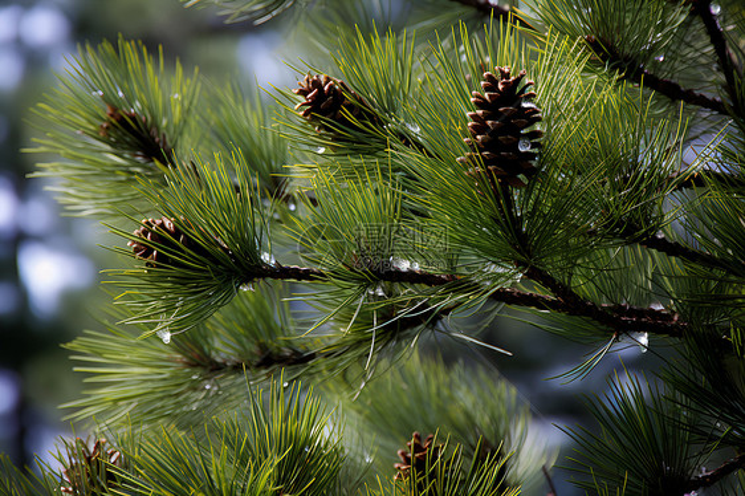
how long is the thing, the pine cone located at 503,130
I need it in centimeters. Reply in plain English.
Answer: I'd guess 5.4 centimetres.
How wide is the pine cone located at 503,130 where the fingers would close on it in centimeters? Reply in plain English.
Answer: Best guess: 3.5 centimetres.
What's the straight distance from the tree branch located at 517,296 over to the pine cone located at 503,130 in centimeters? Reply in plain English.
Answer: Estimated: 10.5 centimetres.
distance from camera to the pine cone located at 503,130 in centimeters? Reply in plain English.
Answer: The pine cone located at 503,130 sits about 37.5 centimetres away.
